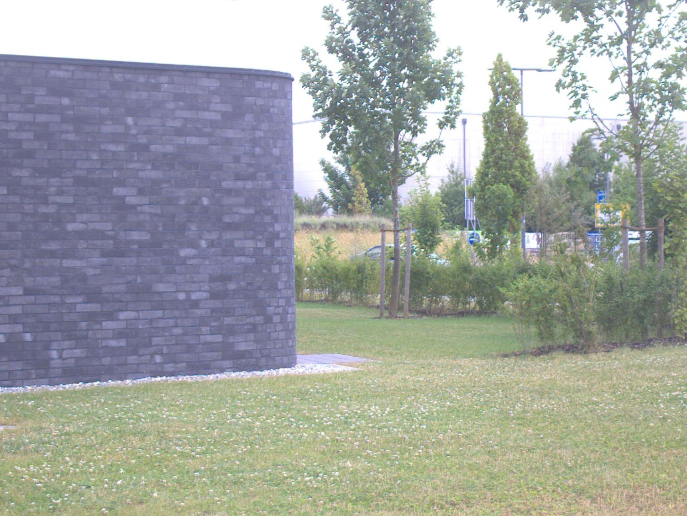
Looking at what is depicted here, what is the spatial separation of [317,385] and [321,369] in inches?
58.9

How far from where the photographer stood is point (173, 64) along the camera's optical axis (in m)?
14.5

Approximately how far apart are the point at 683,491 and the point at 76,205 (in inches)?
291

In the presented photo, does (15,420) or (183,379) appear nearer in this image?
(15,420)

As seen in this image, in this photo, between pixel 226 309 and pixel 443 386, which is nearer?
pixel 443 386

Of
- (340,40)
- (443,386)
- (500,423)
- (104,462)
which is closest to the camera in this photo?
(104,462)

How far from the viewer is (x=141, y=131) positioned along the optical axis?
14.3 metres

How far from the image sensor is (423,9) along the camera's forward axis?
79.4 feet

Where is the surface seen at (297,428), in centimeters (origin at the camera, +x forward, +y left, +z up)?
(1071, 32, -116)

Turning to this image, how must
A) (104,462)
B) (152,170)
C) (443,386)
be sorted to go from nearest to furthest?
(104,462), (443,386), (152,170)

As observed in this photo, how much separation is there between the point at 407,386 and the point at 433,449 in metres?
3.77

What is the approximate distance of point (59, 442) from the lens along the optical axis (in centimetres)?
1028

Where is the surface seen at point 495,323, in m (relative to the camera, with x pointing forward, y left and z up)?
(22.14, -2.15, -0.93)

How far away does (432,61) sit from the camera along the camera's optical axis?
2445 centimetres

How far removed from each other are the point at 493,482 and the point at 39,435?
369 cm

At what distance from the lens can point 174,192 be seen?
14502mm

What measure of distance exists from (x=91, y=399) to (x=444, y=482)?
5.04 meters

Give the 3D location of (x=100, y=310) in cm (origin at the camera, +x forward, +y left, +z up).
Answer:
(1413, 220, -47)

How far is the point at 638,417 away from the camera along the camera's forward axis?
11.0m

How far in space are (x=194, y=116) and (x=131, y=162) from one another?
0.79m

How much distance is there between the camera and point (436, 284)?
26623 mm

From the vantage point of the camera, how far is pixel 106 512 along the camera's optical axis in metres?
7.93

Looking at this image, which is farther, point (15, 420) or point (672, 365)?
point (672, 365)
